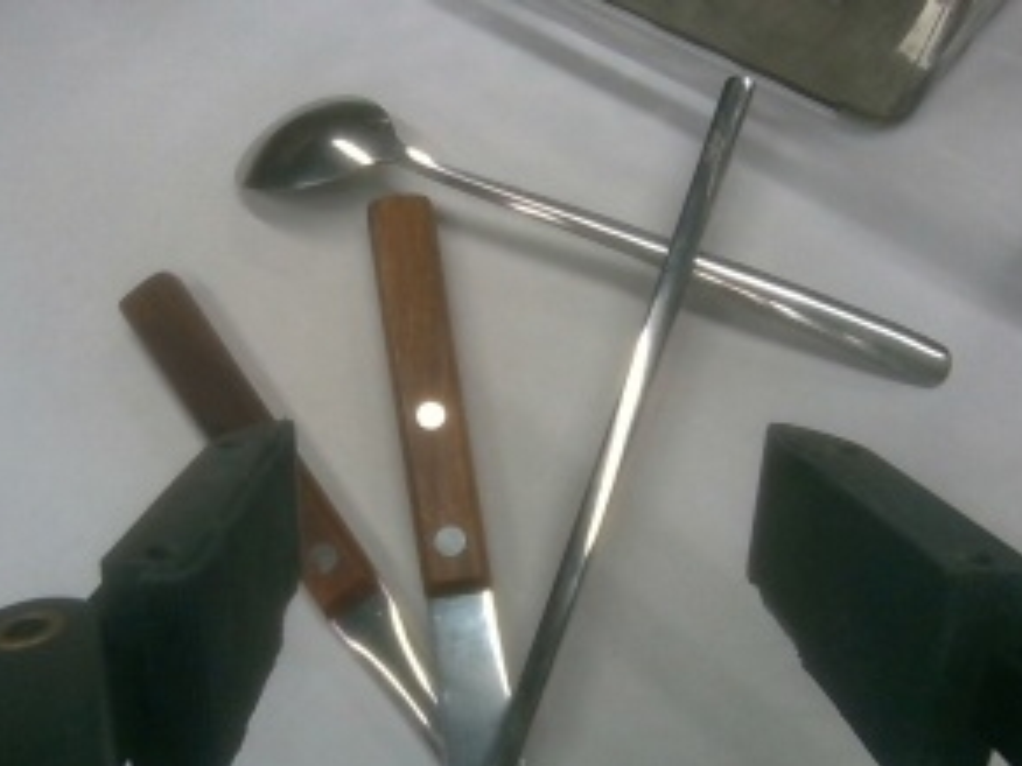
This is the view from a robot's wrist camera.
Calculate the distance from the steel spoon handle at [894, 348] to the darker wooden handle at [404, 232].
about 11.1cm
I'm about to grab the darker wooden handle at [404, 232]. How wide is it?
about 1.4cm
